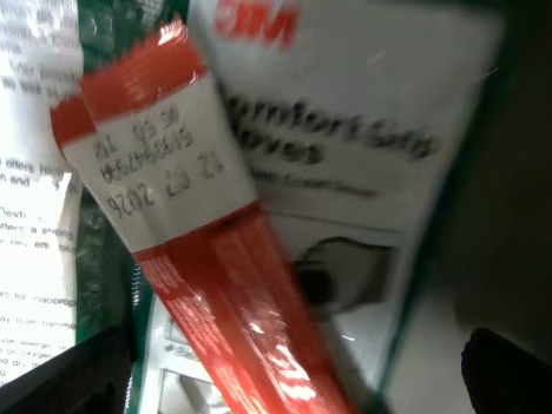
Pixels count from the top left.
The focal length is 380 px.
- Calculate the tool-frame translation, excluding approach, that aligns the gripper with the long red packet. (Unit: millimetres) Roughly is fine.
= left: 25 / up: 48
